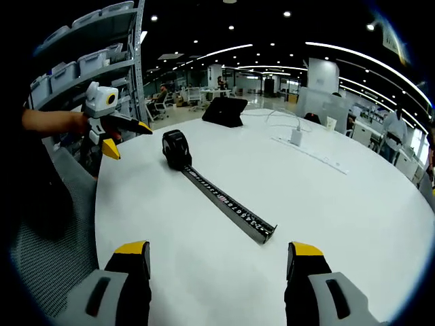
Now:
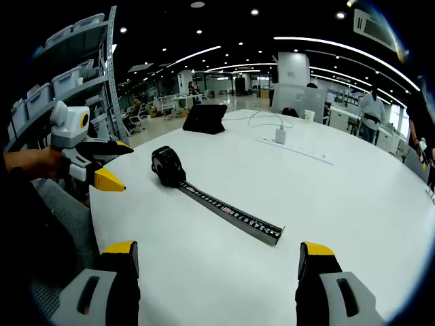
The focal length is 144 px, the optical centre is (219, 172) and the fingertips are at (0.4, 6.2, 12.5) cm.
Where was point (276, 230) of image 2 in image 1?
[267, 227]
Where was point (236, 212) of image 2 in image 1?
[231, 202]
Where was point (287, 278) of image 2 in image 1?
[276, 278]
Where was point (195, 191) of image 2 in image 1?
[197, 176]
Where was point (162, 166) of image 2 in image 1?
[169, 147]
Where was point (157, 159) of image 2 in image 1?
[166, 141]
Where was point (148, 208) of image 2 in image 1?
[149, 185]
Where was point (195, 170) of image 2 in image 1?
[203, 159]
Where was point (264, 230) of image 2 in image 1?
[254, 225]
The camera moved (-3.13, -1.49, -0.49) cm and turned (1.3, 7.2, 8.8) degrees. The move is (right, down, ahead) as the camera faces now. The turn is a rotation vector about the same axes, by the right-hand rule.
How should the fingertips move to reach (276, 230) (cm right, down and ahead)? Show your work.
Same point in image 1: (267, 227)
Lens distortion: too large to triangulate
Estimated depth ~ 19.5 cm
Right of the camera ~ 8.7 cm
Down from the camera ~ 8.9 cm
Offset = (right, down, depth) - fingertips = (8.7, 8.9, 19.5) - (0.4, 6.2, 12.5) = (8.3, 2.7, 7.0) cm
Would closing now pinch that exact spot? no
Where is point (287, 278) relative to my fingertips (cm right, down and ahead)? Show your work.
Same point in image 1: (276, 278)
Lens distortion: too large to triangulate
Estimated depth ~ 14.0 cm
Right of the camera ~ 9.3 cm
Down from the camera ~ 14.4 cm
Offset = (right, down, depth) - fingertips = (9.3, 14.4, 14.0) - (0.4, 6.2, 12.5) = (8.9, 8.2, 1.5) cm
Would closing now pinch that exact spot? no
